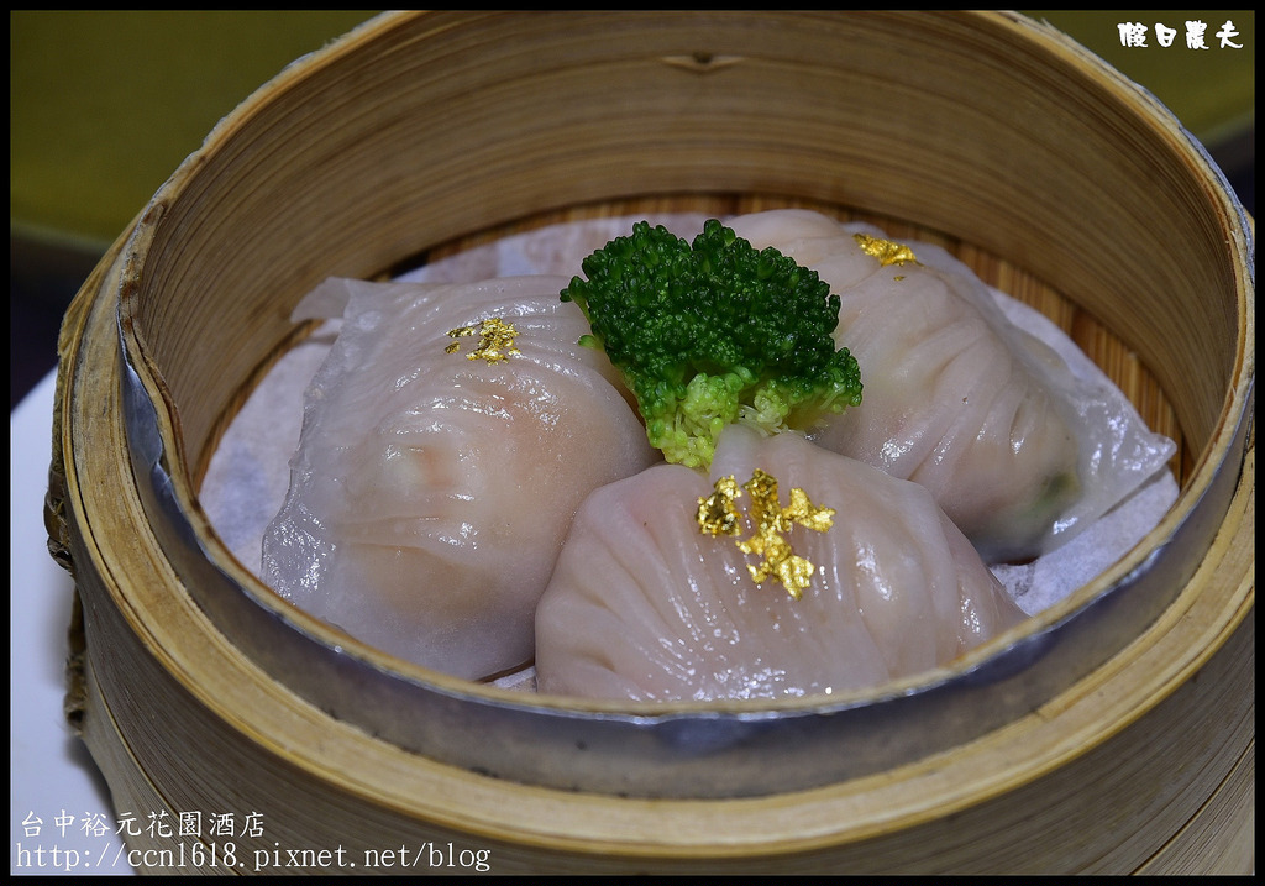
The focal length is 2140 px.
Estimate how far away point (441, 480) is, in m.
0.269
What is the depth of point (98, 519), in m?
0.256
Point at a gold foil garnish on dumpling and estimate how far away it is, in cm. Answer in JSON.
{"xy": [766, 527], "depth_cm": 25.4}
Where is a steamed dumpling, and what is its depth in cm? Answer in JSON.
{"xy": [741, 627], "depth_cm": 24.9}
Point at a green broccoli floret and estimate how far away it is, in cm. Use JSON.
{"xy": [714, 335], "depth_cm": 26.4}
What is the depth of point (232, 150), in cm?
28.5
